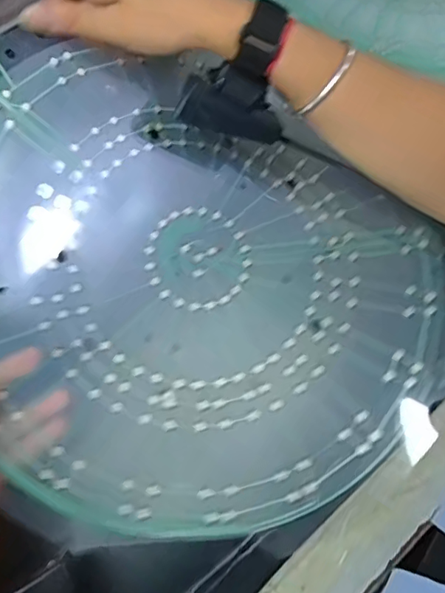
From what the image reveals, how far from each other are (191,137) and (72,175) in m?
0.094

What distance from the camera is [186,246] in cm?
36.2

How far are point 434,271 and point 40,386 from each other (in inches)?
10.72

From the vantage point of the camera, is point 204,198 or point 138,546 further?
point 204,198

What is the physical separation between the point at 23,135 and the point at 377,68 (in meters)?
0.231

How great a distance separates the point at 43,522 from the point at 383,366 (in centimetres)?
22.6

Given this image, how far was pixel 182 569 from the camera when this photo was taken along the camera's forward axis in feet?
1.041

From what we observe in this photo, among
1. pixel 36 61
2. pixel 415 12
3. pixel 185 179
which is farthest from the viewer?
pixel 415 12

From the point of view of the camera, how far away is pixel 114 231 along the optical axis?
0.344 m

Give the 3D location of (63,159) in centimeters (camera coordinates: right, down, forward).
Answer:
(-10.3, -8.9, 32.5)

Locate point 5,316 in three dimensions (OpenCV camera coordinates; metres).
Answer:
(-0.127, 0.011, 0.305)

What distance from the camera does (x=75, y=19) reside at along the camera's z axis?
1.013 feet

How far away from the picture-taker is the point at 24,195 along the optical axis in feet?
1.032

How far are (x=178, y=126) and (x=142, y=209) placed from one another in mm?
69

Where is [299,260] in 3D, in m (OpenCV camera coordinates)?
(0.056, -0.027, 0.374)

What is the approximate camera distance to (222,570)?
1.038ft

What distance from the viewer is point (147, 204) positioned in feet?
1.166

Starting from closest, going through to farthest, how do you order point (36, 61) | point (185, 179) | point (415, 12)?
1. point (36, 61)
2. point (185, 179)
3. point (415, 12)

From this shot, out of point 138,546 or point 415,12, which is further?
point 415,12

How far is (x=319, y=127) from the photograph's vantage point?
34.2 centimetres

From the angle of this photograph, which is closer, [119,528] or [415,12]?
[119,528]

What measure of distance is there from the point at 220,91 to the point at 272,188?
92 mm

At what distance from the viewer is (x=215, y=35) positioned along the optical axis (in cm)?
30.9
